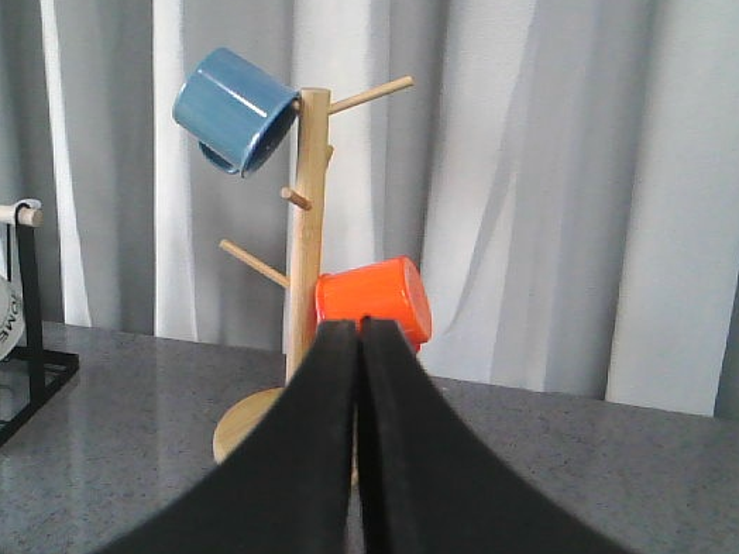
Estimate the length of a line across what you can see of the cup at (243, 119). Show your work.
Real span ≈ 7.7 cm
Opposite edges: (184, 84), (278, 141)
Span in the image = √((278 − 184)² + (141 − 84)²) = 110 px
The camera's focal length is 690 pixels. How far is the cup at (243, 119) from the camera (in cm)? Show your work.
Distance from the camera = focal length × real span ÷ span in the image = 690 × 7.7 ÷ 110 = 48.3 cm
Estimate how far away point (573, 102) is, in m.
0.587
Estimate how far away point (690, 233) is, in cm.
58.9
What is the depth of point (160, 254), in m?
0.701
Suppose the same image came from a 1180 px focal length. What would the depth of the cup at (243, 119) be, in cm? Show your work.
Distance from the camera = focal length × real span ÷ span in the image = 1180 × 7.7 ÷ 110 = 82.6 cm
